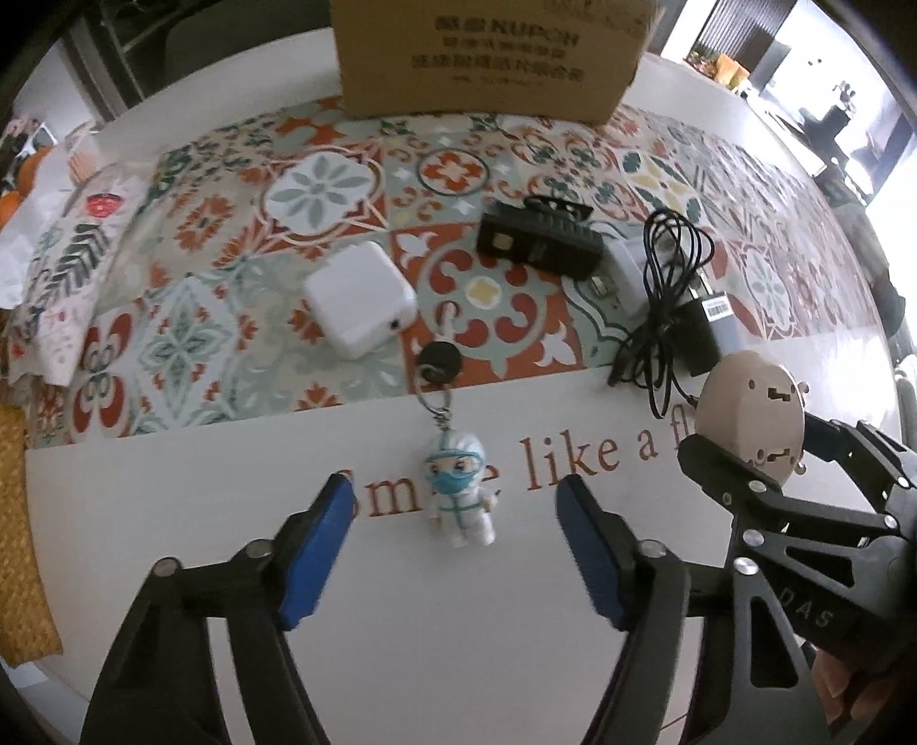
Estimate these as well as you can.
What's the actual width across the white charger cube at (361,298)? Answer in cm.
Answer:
approx. 4.4 cm
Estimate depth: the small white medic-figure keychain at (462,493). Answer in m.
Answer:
approx. 0.140 m
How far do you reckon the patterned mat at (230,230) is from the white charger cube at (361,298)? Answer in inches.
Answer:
approx. 5.3 in
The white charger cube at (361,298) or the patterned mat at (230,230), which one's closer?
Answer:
the white charger cube
